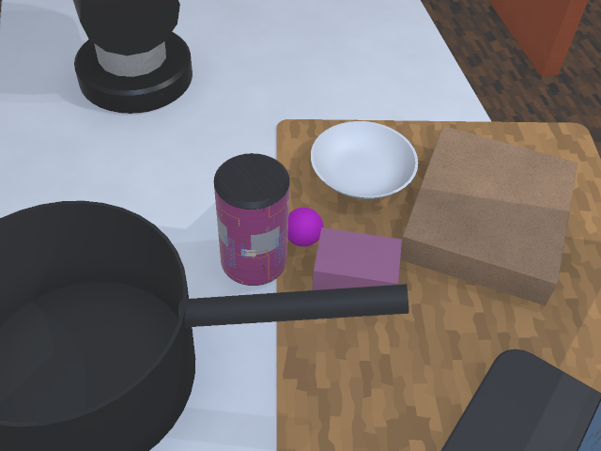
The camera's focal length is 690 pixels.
[request] does the can located at <253, 217> exceed 1.2 metres in distance from the camera
[reply] No.
[request] does the box located at <492, 215> exceed 0.4 metres in distance from the camera
[reply] Yes.
[request] does the ball located at <304, 226> exceed 0.3 metres in distance from the camera
[reply] Yes.
[request] does the bowl located at <363, 160> exceed 0.3 metres in distance from the camera
[reply] Yes.
[request] does the surface at <80, 294> exceed 1.6 metres in distance from the camera
[reply] No.
[request] does the surface at <572, 409> exceed 0.3 metres in distance from the camera
[reply] Yes.
[request] What's the camera depth reading for the surface at <416, 11>?
[reply] About 0.982 metres.
[request] What distance is the surface at <501, 369> from the camera at?
[reply] About 0.611 metres.
